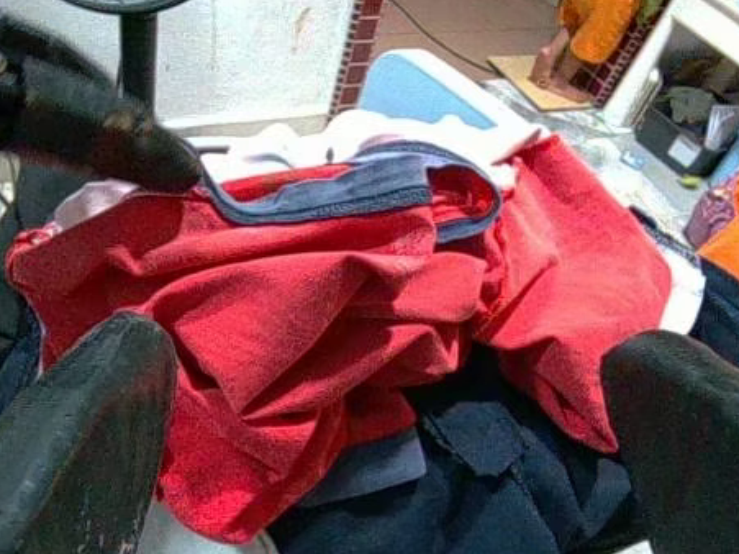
**Question:** From the camera's point of view, which is nearer: the spot at (595, 281) or the red garment seen at (356, 289)?
**Answer:** red garment seen at (356, 289)

**Question:** When you look at this photo, can you tell me which of the two, the spot at (225, 482) or the spot at (659, 33), is positioned farther away from the camera that took it?
**Answer:** spot at (659, 33)

**Question:** What's the z-distance of the spot at (479, 436) from the camera in millimetres? No need to be exact.
**Answer:** 294

**Question:** what is distance of the spot at (15, 23) to the camera
(in millimetres) No need to be exact.
**Answer:** 205

**Question:** camera to the spot at (41, 266) distance pls
(in millimetres) No need to be exact.
**Answer:** 236

